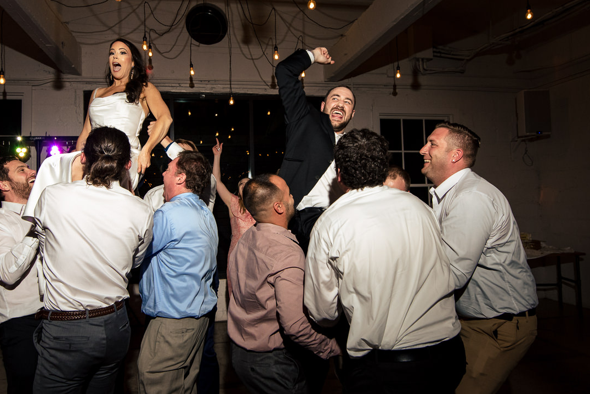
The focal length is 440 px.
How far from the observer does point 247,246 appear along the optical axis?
6.70ft

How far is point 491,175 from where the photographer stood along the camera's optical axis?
7.59 m

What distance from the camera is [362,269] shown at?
1621mm

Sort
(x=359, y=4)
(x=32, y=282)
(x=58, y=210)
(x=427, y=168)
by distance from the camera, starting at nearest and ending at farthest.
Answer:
(x=58, y=210) → (x=32, y=282) → (x=427, y=168) → (x=359, y=4)

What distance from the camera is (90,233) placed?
5.92 feet

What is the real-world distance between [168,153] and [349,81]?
4937mm

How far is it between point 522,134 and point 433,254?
6683 mm

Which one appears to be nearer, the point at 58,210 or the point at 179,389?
the point at 58,210

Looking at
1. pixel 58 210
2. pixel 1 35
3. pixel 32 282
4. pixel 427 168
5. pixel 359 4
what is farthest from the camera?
pixel 359 4

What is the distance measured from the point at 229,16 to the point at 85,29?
7.14 feet

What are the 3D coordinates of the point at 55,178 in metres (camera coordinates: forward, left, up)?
(2.18, 1.24, 0.10)

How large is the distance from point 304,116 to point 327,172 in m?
0.34

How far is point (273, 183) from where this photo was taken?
2075mm

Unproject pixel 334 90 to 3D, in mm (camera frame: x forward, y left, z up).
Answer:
(2562, -226, 624)

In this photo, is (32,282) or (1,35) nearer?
(32,282)

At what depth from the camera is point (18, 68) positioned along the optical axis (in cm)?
599

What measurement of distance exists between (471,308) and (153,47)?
5879mm

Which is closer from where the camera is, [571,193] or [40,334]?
[40,334]

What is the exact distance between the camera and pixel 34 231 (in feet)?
6.30

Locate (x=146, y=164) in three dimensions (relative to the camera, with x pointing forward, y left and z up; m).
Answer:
(2.51, 0.88, 0.19)

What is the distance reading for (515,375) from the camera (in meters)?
4.26

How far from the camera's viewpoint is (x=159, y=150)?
702 centimetres

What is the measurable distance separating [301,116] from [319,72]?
496 cm
